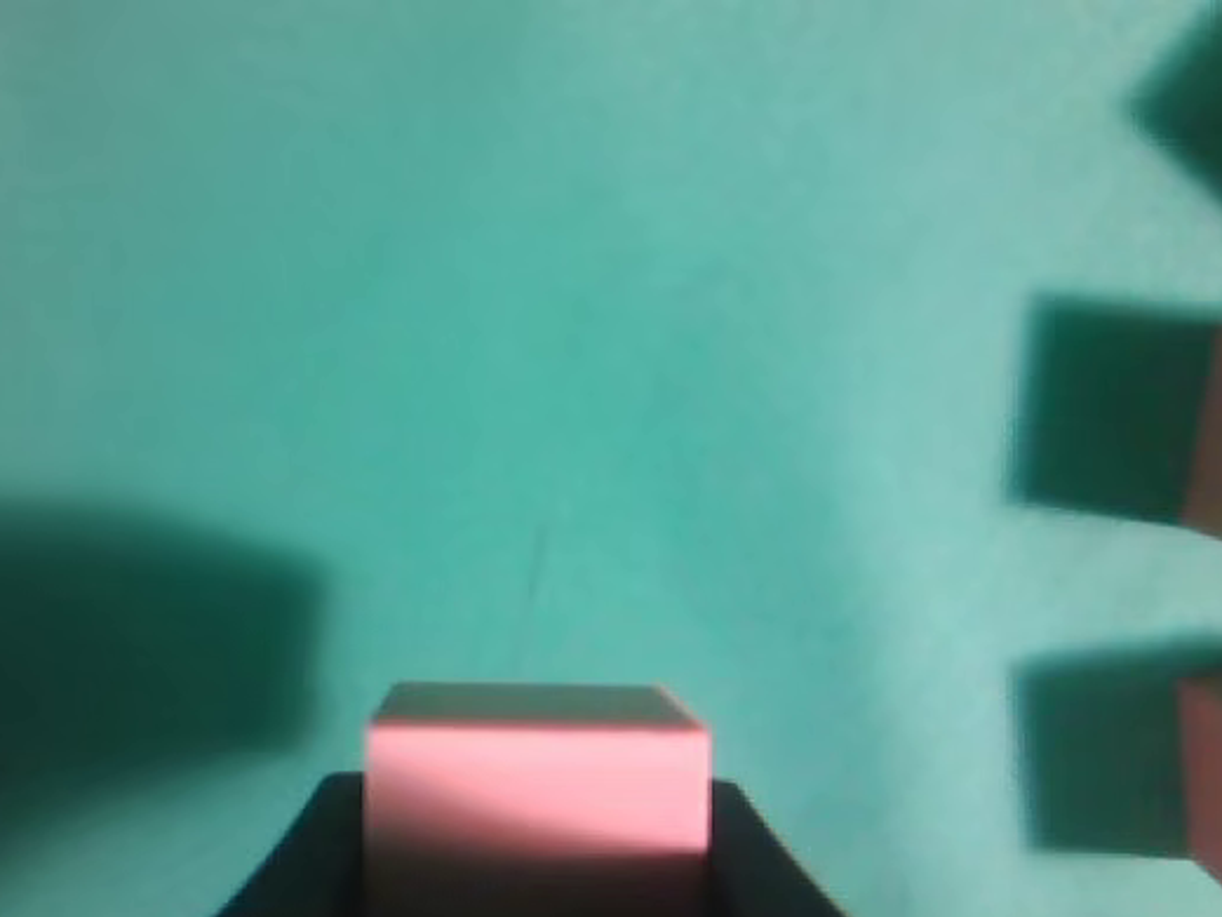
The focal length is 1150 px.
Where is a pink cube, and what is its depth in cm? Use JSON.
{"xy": [536, 812], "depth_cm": 10.2}
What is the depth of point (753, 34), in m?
0.16
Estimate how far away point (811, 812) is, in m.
0.17
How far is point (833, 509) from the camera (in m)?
0.17
